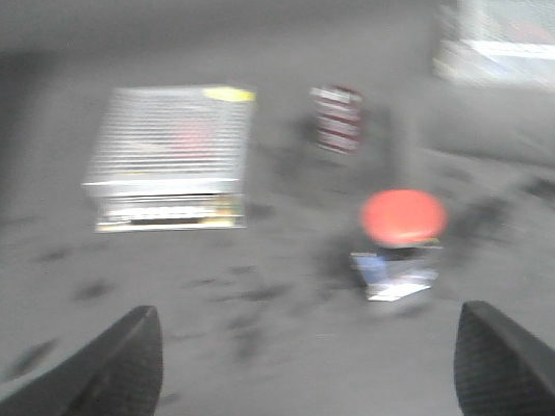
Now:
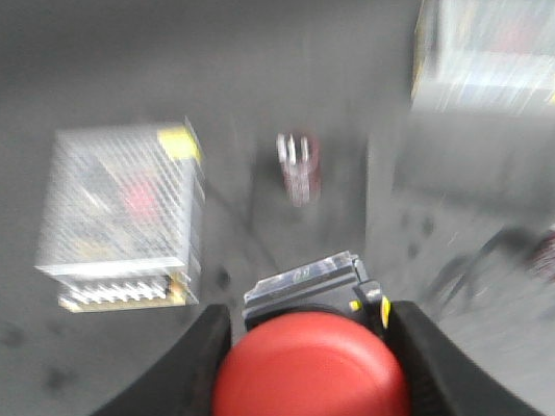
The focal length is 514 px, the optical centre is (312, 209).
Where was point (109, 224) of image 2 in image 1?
[159, 151]
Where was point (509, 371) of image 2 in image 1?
[541, 291]
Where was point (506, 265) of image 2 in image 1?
[532, 204]
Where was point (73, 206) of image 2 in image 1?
[123, 137]
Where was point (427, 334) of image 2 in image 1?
on the gripper
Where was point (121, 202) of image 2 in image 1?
[168, 135]
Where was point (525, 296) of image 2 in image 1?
[552, 229]
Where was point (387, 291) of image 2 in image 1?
hidden
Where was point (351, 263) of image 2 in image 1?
moved
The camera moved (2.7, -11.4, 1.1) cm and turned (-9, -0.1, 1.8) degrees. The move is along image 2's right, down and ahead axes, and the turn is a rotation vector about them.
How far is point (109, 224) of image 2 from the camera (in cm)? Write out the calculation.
Match in image 1: (159, 151)
Lens distortion: small
Corrected for the turn = (159, 151) rotated by (9, 0.1, -1.8) degrees = (152, 72)
Disparity in y = 72 - 224 = -152 px
Pixels from centre = 72 - 209 = -137 px
Depth = (focal length * move down - pixels from centre * move ahead) / disparity = (514 * (-11.4) - (-137) * 1.1) / (-152) = (-5859.6 - (-150.7)) / (-152) = -5708.9 / (-152) = 37.6 cm
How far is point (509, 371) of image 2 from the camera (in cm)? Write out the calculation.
Match in image 1: (541, 291)
Lens distortion: small
Corrected for the turn = (541, 291) rotated by (9, 0.1, -1.8) degrees = (541, 202)
Disparity in y = 202 - 371 = -169 px
Pixels from centre = 202 - 209 = -7 px
Depth = (focal length * move down - pixels from centre * move ahead) / disparity = (514 * (-11.4) - (-7) * 1.1) / (-169) = (-5859.6 - (-7.7)) / (-169) = -5851.9 / (-169) = 34.6 cm
